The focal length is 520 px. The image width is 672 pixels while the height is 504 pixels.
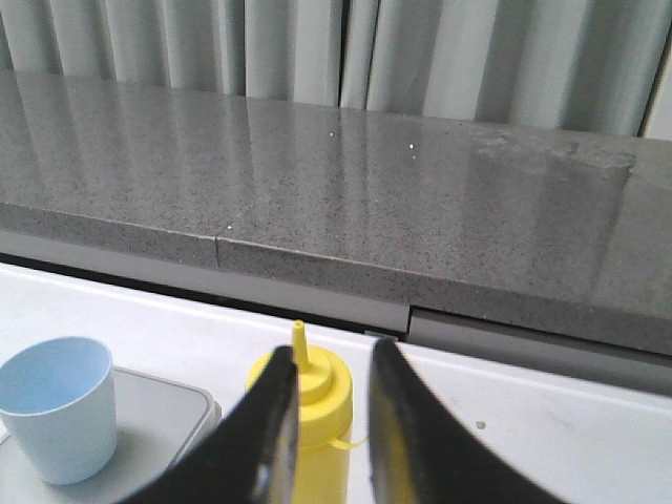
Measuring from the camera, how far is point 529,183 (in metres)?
0.761

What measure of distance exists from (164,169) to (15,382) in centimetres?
44.6

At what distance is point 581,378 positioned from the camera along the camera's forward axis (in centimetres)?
54.5

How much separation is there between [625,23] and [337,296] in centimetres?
78.6

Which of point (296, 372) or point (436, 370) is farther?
point (436, 370)

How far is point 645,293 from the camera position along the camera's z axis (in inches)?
20.07

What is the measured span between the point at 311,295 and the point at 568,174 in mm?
460

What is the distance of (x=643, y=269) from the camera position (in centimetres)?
55.1

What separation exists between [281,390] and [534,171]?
0.790 meters

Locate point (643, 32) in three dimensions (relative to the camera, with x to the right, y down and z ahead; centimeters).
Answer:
(55.5, -37.2, 93.2)

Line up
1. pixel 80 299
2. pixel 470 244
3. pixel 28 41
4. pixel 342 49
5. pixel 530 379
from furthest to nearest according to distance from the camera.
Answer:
pixel 28 41, pixel 342 49, pixel 80 299, pixel 470 244, pixel 530 379

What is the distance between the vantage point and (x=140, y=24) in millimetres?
1185

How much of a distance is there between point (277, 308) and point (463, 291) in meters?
0.224

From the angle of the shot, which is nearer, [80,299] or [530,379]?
[530,379]

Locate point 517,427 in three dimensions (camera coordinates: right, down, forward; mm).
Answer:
(169, 173, 479)

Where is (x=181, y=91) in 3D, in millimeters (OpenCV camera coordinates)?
(-340, -331, 1162)

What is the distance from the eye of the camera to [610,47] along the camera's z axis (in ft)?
3.206

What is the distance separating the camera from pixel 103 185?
2.297ft

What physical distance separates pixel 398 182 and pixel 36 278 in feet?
1.639

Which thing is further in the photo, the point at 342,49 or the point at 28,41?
the point at 28,41

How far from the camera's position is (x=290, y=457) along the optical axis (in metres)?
0.092

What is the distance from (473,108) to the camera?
3.459ft

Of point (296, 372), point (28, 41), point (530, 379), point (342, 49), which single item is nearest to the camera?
point (296, 372)
